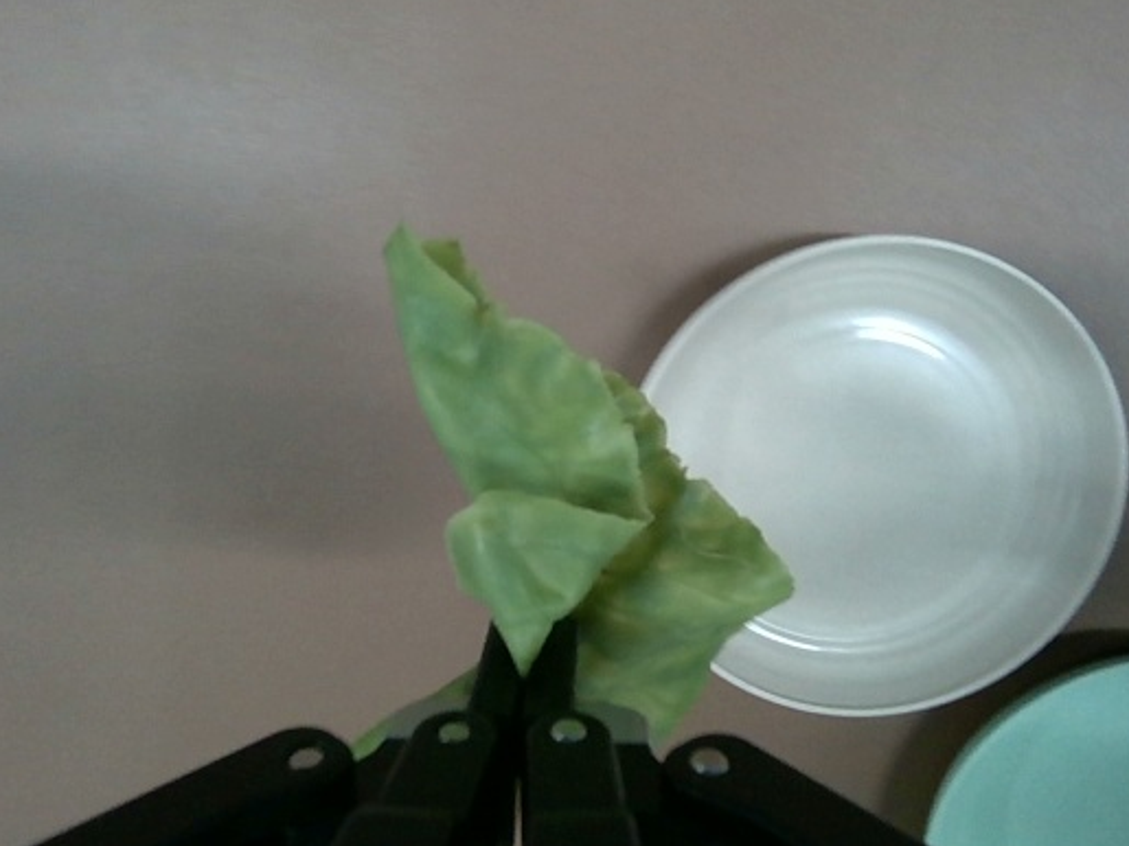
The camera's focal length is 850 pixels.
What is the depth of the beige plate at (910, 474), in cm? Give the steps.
True size ~ 19.5 cm
Edge pixels: (844, 239), (957, 697)
Size in pixels = sqrt((957 - 844)**2 + (697 - 239)**2) = 472 px
Distance from the camera = focal length * true size / size in pixels = 850 * 19.5 / 472 = 35.1 cm
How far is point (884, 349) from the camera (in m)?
0.342
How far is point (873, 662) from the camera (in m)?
0.359
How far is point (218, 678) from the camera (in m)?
0.382
